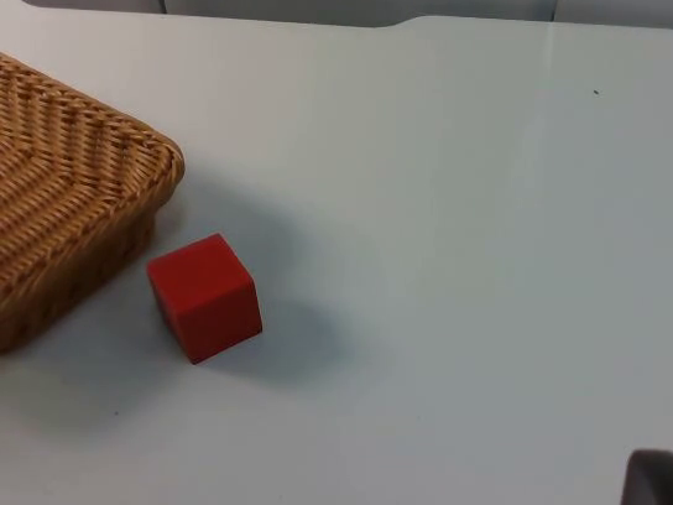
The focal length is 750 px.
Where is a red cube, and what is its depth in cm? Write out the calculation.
Location: (204, 290)
Endpoints: (184, 247), (231, 345)
Span in pixels = sqrt((231 - 184)**2 + (345 - 247)**2) = 109 px
Real span ~ 6.7 cm
Distance = focal length * real span / span in pixels = 750 * 6.7 / 109 = 46.1 cm
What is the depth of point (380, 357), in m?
0.475
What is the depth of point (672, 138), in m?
0.625
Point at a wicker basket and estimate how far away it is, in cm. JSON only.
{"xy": [89, 175], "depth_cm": 55.5}
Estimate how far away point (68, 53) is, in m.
0.697
